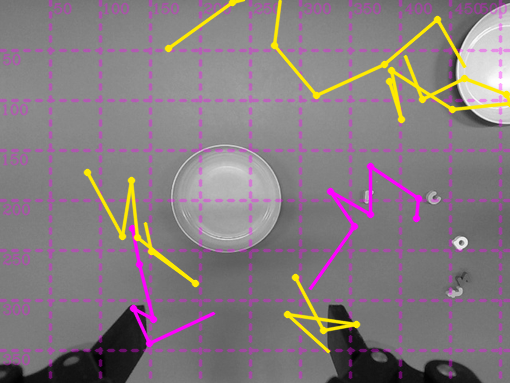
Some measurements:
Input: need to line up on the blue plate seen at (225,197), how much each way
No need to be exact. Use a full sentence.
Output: In its own frame, the gripper should go toward the blue plate seen at (225,197) by 49 millimeters to the left and 22 millimeters up.
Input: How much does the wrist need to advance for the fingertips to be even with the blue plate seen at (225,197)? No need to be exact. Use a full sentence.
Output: Looking down the gripper's axis, the fingertips are behind the blue plate seen at (225,197) by 411 millimeters.
